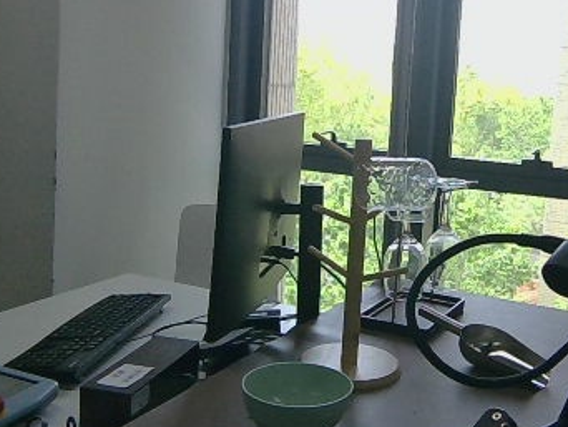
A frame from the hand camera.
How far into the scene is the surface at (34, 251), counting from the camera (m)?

Somewhere near 2.48 metres.

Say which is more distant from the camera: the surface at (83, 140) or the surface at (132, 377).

The surface at (83, 140).

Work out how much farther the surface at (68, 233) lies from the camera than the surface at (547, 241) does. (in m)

The surface at (68, 233) is farther by 2.07 metres.

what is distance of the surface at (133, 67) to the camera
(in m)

Roughly 2.62 metres from the viewpoint.

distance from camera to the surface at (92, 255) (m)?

Roughly 2.60 metres from the viewpoint.

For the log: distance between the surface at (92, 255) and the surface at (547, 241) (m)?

Around 2.31 metres, point to point.

